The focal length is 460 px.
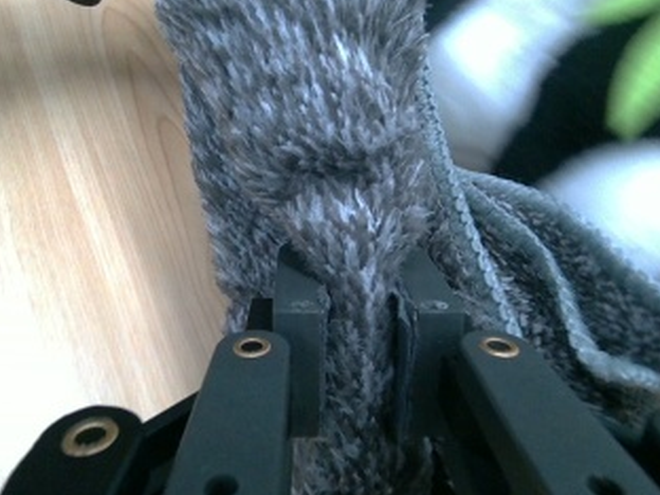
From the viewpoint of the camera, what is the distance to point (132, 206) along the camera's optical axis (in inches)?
7.25

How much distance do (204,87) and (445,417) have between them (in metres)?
0.07

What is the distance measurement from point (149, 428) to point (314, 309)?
3.0cm

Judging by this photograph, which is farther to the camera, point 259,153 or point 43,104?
point 43,104

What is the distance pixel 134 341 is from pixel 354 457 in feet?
0.34

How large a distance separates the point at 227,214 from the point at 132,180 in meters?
0.11

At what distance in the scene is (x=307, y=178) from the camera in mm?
85

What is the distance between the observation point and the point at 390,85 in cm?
8.3

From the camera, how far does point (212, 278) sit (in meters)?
0.17

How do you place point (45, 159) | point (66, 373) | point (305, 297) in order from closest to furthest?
point (305, 297), point (66, 373), point (45, 159)

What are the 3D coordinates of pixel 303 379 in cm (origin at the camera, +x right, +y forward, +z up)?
(-0.5, 7.8, -2.2)

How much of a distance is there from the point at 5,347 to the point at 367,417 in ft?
0.46

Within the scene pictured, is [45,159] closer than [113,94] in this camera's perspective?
Yes

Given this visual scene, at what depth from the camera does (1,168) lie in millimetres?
189

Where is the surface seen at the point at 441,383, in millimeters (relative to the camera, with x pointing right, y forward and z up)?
(19, 79, -23)

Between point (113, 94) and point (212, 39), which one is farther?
point (113, 94)

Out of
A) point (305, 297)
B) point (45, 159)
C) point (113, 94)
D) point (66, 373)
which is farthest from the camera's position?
point (113, 94)

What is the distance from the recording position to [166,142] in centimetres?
20.0

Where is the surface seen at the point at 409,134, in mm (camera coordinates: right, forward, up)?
(15, 86, 21)

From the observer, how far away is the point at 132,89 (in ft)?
0.70

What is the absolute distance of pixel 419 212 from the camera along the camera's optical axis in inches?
3.51

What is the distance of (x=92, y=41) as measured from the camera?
22.9 cm

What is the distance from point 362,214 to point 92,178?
152 millimetres
